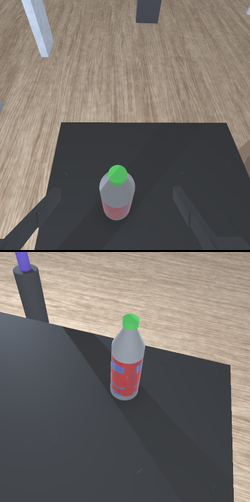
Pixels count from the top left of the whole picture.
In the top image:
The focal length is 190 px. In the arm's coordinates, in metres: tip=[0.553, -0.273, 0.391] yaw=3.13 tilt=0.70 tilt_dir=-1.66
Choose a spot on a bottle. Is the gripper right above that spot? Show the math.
Bottle: pixel (117, 192)
Spot straight below the gripper: (115, 237)
Error right in the picture ≈ 0.001 m
Error up in the picture ≈ 0.047 m
Picture right, in the arm's axes = (cos(yaw), sin(yaw)) = (cos(3.13), sin(3.13)) = (-1.000, 0.012)
Picture up, in the arm's axes = (-sin(yaw), cos(yaw)) = (-0.012, -1.000)
Move = error right × picture right + error up × picture up = 0.001 × (-1.000, 0.012) + 0.047 × (-0.012, -1.000) = (-0.002, -0.047) m
Goal = tip + move = (0.553, -0.273) + (-0.002, -0.047) = (0.551, -0.320) m
Distance to move = √((-0.002)² + (-0.047)²) = 0.047 m
Lined up (within 0.02 m)? 0.047 ≥ 0.02, so no
